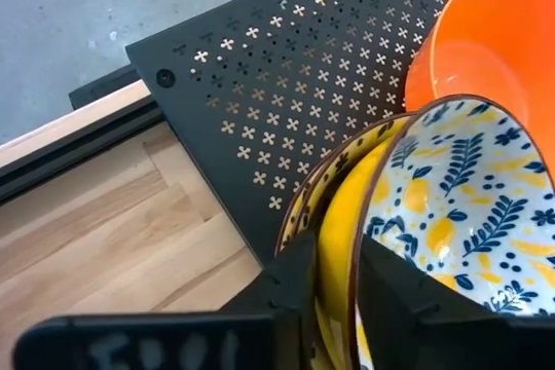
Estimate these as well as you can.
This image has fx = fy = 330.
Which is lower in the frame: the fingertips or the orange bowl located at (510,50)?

the fingertips

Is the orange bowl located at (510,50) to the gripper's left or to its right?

right

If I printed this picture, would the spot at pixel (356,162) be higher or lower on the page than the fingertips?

higher

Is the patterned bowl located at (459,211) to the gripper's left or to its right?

right

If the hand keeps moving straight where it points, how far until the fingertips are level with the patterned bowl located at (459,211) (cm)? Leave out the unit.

4.2

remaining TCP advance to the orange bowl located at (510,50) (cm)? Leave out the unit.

13.1

